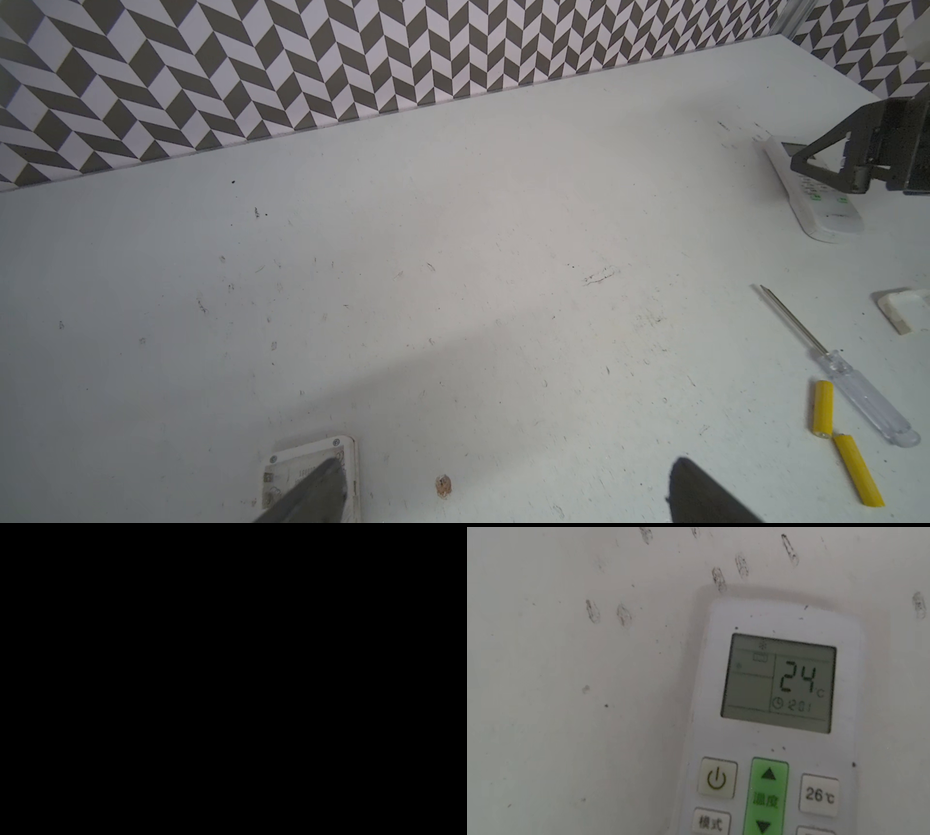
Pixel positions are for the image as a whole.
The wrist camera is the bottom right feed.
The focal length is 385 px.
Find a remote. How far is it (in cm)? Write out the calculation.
Pixel: (776, 749)
Endpoints: (678, 783), (858, 800)
Size in the image = √((858 − 678)² + (800 − 783)²) = 181 px
Actual size ≈ 5.4 cm
Distance = focal length × actual size ÷ size in the image = 385 × 5.4 ÷ 181 = 11.5 cm
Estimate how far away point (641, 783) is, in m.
0.135
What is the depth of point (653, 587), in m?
0.157
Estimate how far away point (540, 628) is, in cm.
15.7
